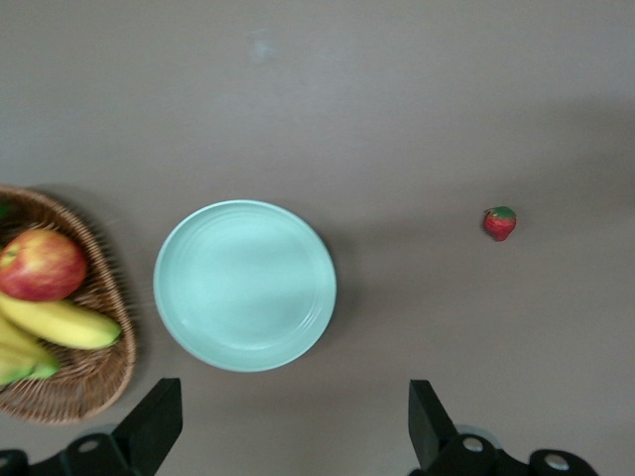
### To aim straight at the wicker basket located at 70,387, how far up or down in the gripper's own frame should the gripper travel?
down by 13.9 centimeters

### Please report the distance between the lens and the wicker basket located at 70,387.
46.1 centimeters

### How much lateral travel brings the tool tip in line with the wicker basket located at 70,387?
left by 29.3 centimeters

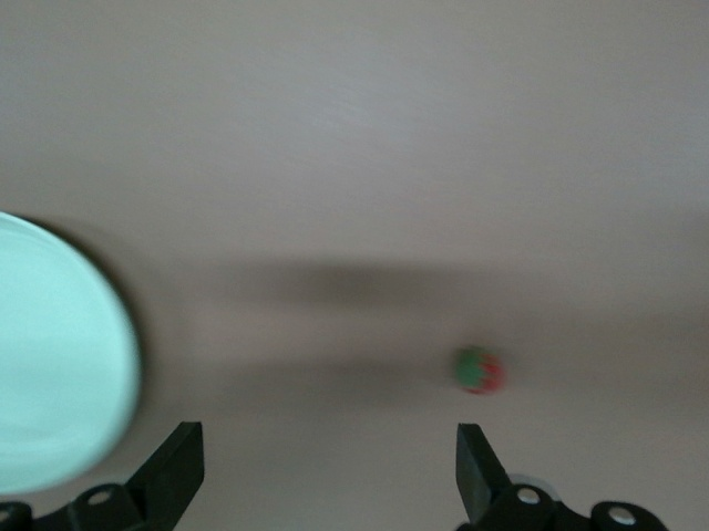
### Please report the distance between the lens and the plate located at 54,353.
30.2 centimeters

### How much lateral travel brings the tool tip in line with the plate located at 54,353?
left by 20.5 centimeters

